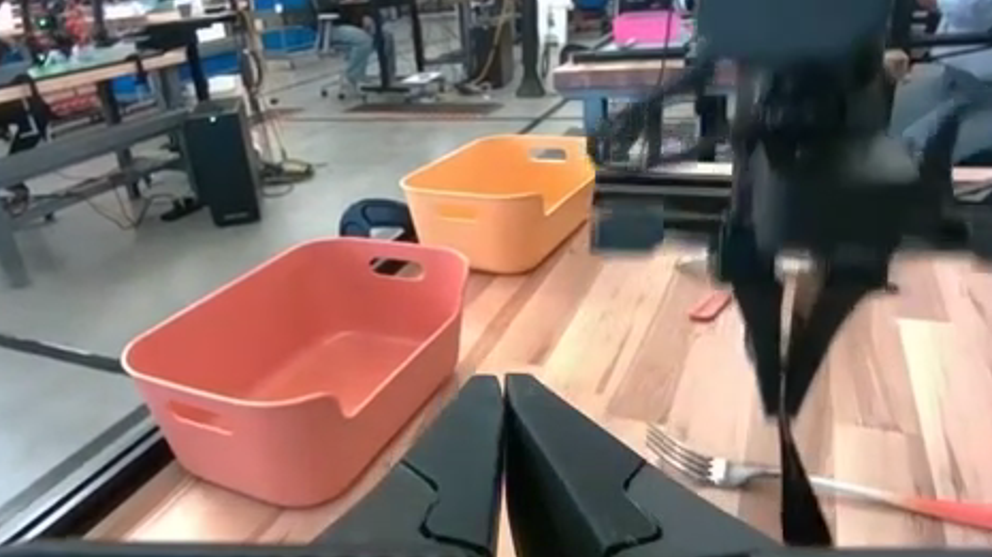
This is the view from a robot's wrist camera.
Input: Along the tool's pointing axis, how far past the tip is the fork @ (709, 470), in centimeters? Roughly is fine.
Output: 22 centimeters
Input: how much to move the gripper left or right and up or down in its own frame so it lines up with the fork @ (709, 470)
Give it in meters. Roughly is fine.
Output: right 0.13 meters / down 0.16 meters
